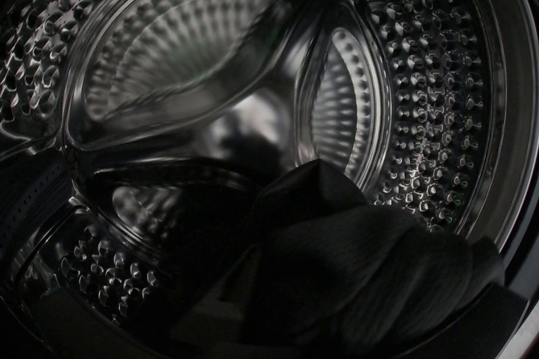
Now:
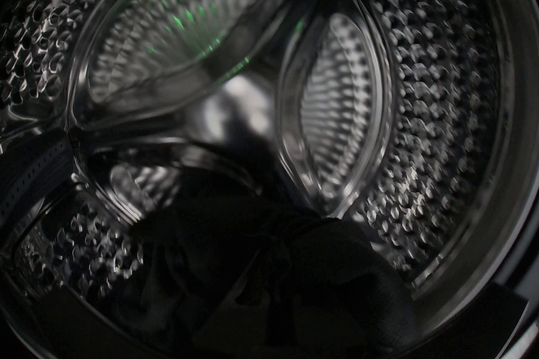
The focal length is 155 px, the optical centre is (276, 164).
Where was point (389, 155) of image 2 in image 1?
[390, 158]
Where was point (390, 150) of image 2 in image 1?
[391, 153]
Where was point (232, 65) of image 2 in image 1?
[246, 82]
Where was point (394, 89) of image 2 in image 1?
[392, 96]
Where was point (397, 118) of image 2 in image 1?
[396, 122]
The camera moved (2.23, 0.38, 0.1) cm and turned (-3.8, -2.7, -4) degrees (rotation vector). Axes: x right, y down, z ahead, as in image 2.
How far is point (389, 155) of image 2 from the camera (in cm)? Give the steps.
Match in image 1: (390, 158)
Lens distortion: too large to triangulate
Estimated depth ≈ 23.6 cm
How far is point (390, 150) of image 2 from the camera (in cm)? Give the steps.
Match in image 1: (391, 153)
Lens distortion: too large to triangulate
Estimated depth ≈ 23.4 cm
